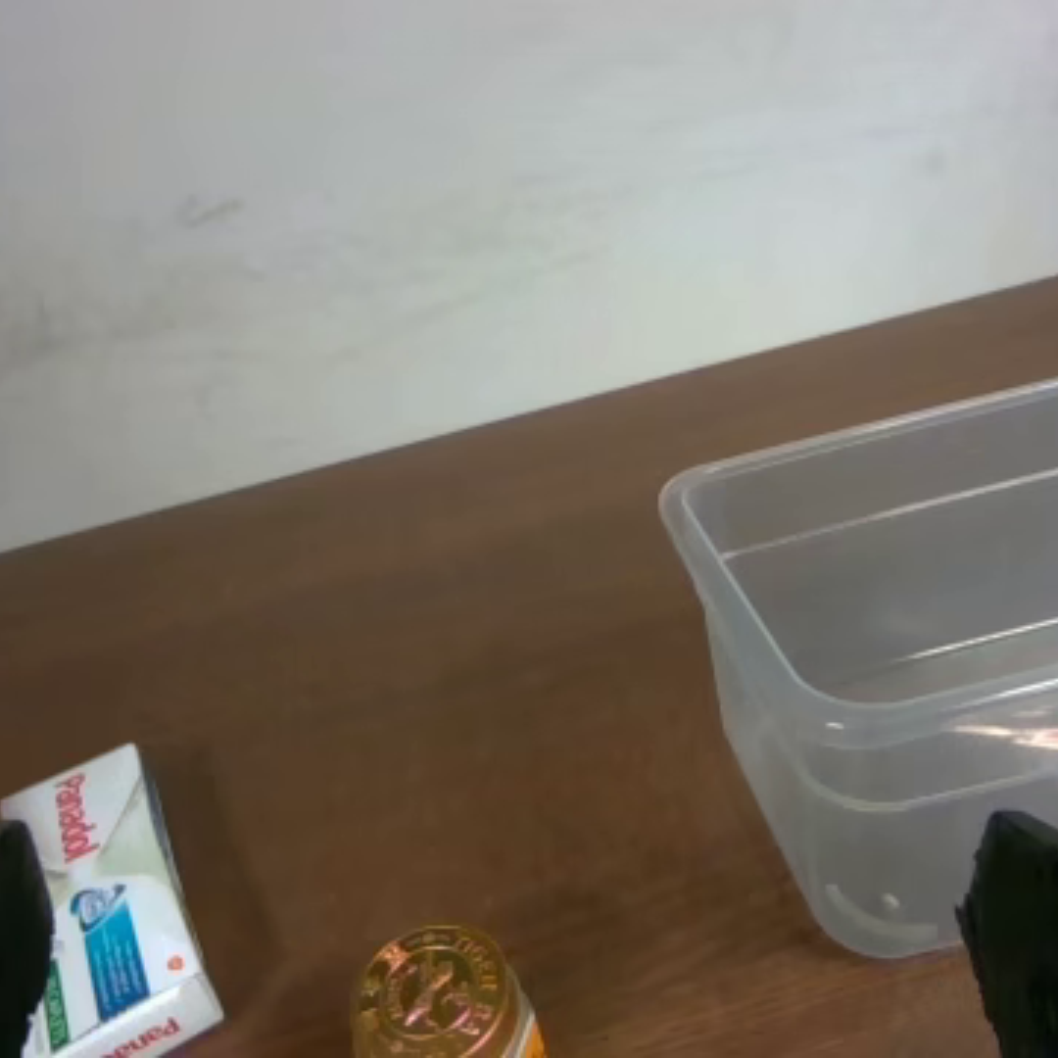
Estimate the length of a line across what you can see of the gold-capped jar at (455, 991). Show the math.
Actual size ≈ 3.9 cm
Opposite edges: (357, 991), (521, 991)
Apparent size = 521 − 357 = 164 px
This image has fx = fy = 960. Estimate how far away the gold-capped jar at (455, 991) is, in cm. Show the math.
Depth = focal length × actual size / apparent size = 960 × 3.9 / 164 = 22.8 cm
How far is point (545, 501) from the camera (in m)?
0.525
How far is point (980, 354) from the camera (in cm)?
57.8
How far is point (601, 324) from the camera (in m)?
0.622
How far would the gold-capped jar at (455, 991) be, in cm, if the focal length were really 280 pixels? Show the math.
Depth = focal length × actual size / apparent size = 280 × 3.9 / 164 = 6.7 cm
